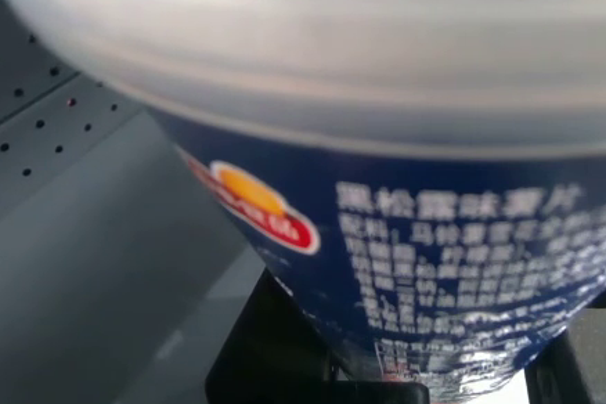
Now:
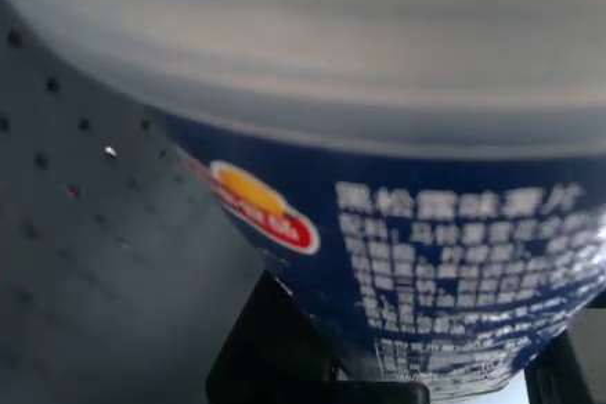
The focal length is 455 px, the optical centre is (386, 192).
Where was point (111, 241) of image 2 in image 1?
[21, 112]
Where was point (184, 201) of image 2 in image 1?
[99, 100]
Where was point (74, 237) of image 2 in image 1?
out of view
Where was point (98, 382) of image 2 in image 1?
out of view
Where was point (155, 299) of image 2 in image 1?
[62, 181]
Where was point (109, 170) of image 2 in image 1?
[22, 42]
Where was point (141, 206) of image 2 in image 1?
[54, 90]
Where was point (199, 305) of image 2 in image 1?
[102, 188]
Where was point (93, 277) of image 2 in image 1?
[0, 142]
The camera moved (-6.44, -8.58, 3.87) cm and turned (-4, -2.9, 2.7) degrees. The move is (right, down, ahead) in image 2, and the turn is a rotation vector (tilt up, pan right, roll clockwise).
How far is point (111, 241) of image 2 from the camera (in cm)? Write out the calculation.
Same point in image 1: (21, 112)
Lens distortion: too large to triangulate
Estimated depth ≈ 24.9 cm
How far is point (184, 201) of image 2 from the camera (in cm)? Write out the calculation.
Same point in image 1: (99, 100)
Lens distortion: small
Without the rotation = (99, 100) rotated by (4, 2.9, -2.7) degrees = (121, 83)
Parallax in y = 83 - 201 = -118 px
Pixels from centre = 83 - 192 = -109 px
Depth = (focal length × move down - pixels from centre × move ahead) / parallax = (455 × (-8.58) - (-109) × 3.87) / (-118) = (-3903.9 - (-421.83)) / (-118) = -3482.07 / (-118) = 29.5 cm
